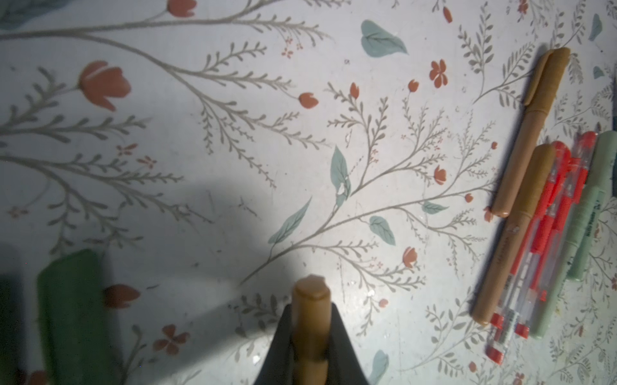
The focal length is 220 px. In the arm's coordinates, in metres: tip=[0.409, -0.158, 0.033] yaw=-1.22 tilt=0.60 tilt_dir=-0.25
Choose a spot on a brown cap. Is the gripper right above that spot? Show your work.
Brown cap: at (310, 293)
Where the gripper would land: (299, 301)
Offset right in the image ≈ -0.009 m (measured in the arm's xy plane; from this camera angle, the point appears right of the landing spot)
Offset up in the image ≈ 0.020 m
Image right, in the arm's axes = (cos(yaw), sin(yaw)) = (cos(-1.22), sin(-1.22)) = (0.344, -0.939)
Image up, in the arm's axes = (-sin(yaw), cos(yaw)) = (0.939, 0.344)
Move = offset right × image right + offset up × image up = -0.009 × (0.344, -0.939) + 0.020 × (0.939, 0.344) = (0.016, 0.015) m
New position = tip + move = (0.409, -0.158) + (0.016, 0.015) = (0.425, -0.143) m
Distance to move = √(0.016² + 0.015²) = 0.022 m
Lined up (within 0.02 m)? 0.022 ≥ 0.02, so no
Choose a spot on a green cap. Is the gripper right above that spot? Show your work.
Green cap: at (68, 310)
Where the gripper would land: (299, 301)
Offset right in the image ≈ -0.081 m
Offset up in the image ≈ 0.015 m (measured in the arm's xy plane; from this camera angle, the point appears below the landing spot)
Image right, in the arm's axes = (cos(yaw), sin(yaw)) = (cos(-1.22), sin(-1.22)) = (0.344, -0.939)
Image up, in the arm's axes = (-sin(yaw), cos(yaw)) = (0.939, 0.344)
Move = offset right × image right + offset up × image up = -0.081 × (0.344, -0.939) + 0.015 × (0.939, 0.344) = (-0.014, 0.081) m
New position = tip + move = (0.409, -0.158) + (-0.014, 0.081) = (0.395, -0.077) m
Distance to move = √((-0.014)² + 0.081²) = 0.082 m
Lined up (within 0.02 m)? 0.082 ≥ 0.02, so no
